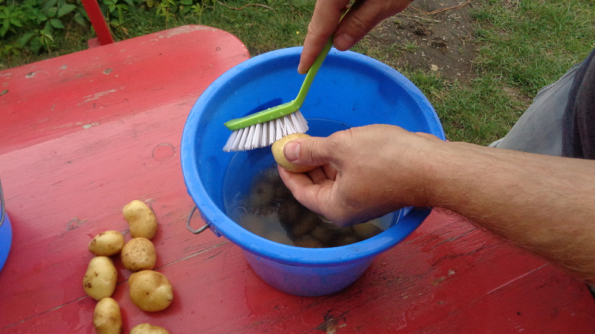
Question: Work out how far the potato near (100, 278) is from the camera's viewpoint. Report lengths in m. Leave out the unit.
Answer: 0.500

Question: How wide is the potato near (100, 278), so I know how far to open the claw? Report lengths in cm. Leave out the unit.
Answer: 3.9

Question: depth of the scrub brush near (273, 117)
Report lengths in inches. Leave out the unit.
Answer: 20.8

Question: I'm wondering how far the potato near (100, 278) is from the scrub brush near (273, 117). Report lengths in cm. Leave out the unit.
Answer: 28.8

